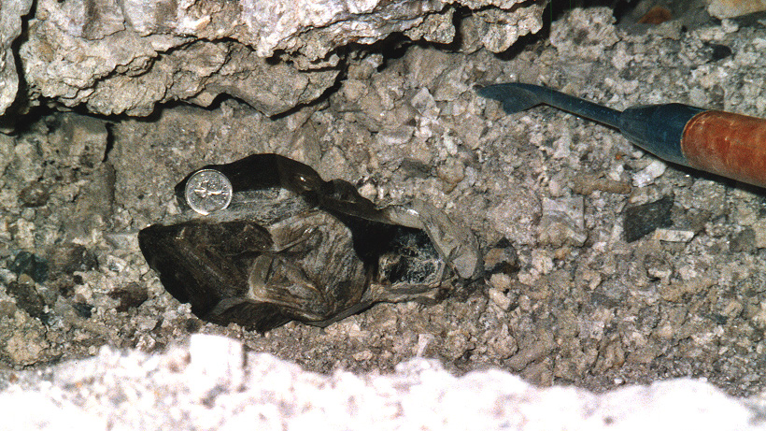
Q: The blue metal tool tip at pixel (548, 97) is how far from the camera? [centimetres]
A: 31.4 centimetres
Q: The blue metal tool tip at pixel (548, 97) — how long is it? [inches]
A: 2.2 inches
